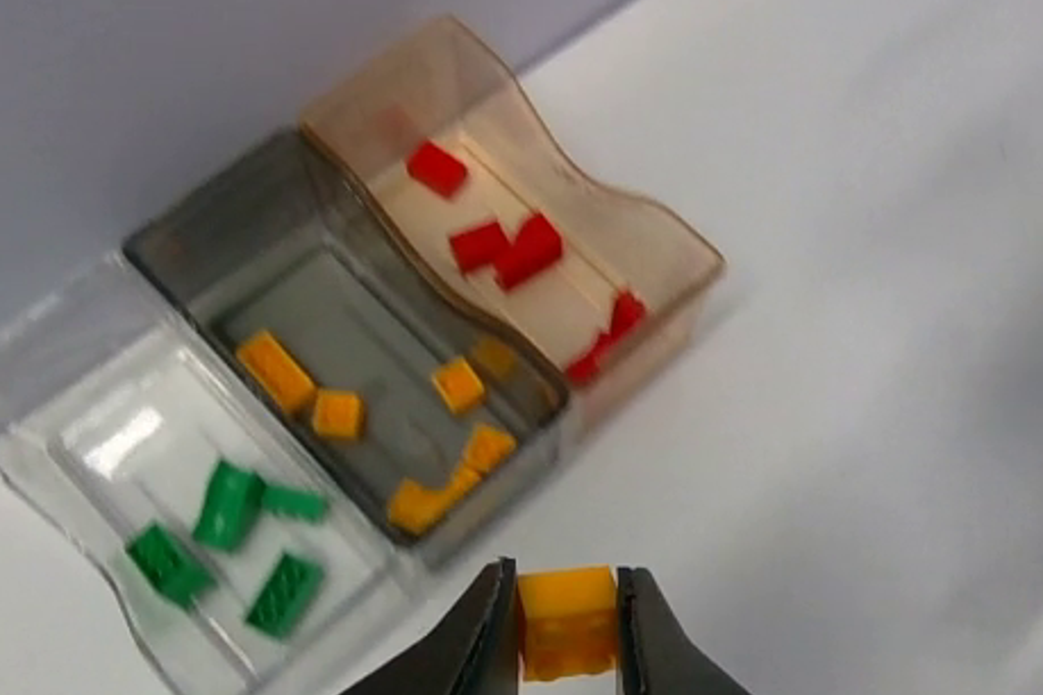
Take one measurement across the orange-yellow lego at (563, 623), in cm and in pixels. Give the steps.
Real size ≈ 1.2 cm
Opposite edges: (522, 627), (619, 620)
Size in the image = √((619 - 522)² + (627 - 620)²) = 97 px
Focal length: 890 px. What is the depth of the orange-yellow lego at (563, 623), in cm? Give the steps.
Depth = focal length × real size / size in the image = 890 × 1.2 / 97 = 11.0 cm
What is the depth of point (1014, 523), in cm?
37.8
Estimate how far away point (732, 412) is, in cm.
38.7
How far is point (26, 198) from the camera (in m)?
0.29
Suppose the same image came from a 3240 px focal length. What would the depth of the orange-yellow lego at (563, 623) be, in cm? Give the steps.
Depth = focal length × real size / size in the image = 3240 × 1.2 / 97 = 40.1 cm
